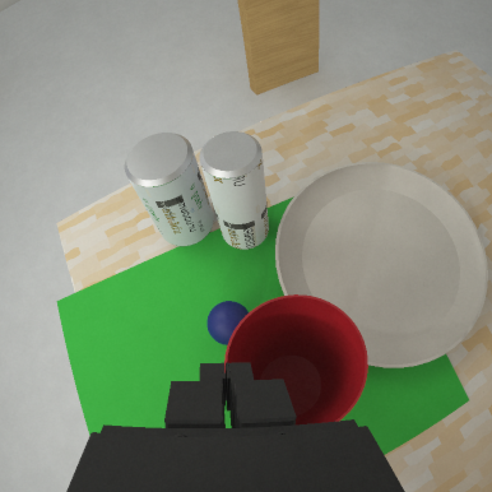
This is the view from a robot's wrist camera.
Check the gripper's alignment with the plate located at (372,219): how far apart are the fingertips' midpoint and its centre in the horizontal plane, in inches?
Roughly 8.0 inches
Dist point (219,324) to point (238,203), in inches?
Roughly 4.3 inches
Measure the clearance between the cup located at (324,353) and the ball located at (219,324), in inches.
Roughly 1.1 inches
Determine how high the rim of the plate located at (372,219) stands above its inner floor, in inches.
Roughly 0.6 inches
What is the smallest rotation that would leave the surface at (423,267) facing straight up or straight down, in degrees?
Roughly 0°
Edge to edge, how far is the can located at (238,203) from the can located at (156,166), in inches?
Roughly 0.4 inches
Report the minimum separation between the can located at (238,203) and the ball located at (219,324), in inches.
Roughly 2.6 inches
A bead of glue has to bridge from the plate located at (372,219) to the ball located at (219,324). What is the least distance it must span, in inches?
Roughly 1.5 inches
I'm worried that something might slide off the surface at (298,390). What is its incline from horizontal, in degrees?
Roughly 0°
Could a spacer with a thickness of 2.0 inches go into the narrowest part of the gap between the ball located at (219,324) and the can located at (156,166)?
Yes
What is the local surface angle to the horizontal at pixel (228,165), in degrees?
Roughly 2°
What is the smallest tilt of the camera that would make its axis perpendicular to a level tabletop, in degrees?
Roughly 28°
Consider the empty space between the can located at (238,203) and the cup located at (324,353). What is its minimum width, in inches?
Roughly 4.2 inches
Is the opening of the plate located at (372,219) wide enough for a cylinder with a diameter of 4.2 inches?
Yes
